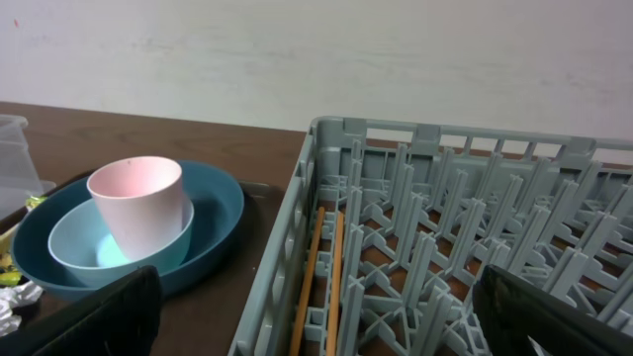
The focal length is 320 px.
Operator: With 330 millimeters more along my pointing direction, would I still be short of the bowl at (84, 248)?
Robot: No.
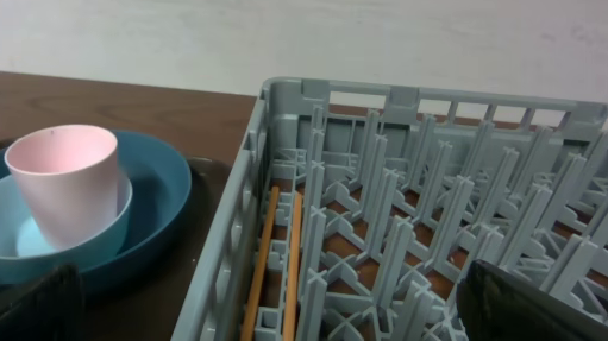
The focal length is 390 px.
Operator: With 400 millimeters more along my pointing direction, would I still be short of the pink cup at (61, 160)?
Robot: No.
